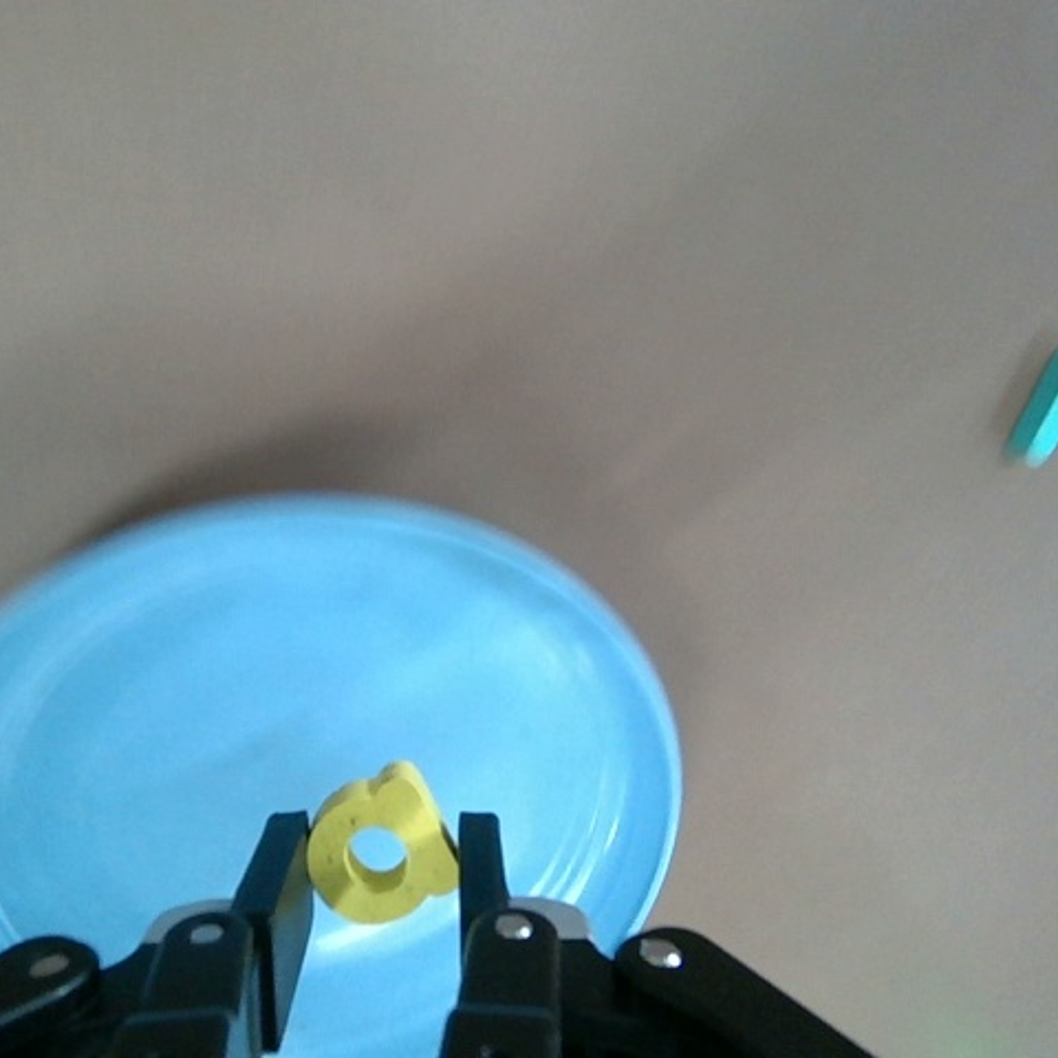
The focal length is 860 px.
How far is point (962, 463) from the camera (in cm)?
23.7
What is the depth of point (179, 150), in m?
0.169
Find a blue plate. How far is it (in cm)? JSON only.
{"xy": [166, 706], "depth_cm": 21.0}
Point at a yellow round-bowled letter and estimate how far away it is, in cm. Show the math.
Position in the image: (419, 878)
Edge pixels: (312, 883), (442, 818)
Apparent size = √((442 - 312)² + (883 - 818)²) = 145 px
True size ≈ 2.6 cm
Distance = focal length · true size / apparent size = 860 · 2.6 / 145 = 15.4 cm
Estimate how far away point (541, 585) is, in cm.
19.9
